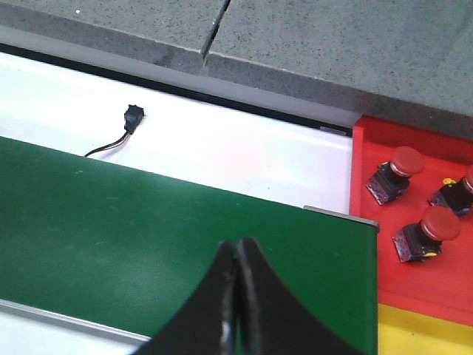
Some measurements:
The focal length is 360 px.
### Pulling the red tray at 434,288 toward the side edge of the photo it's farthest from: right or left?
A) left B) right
A)

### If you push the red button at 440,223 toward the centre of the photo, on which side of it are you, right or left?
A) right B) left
A)

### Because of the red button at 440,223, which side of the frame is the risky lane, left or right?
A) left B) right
B)

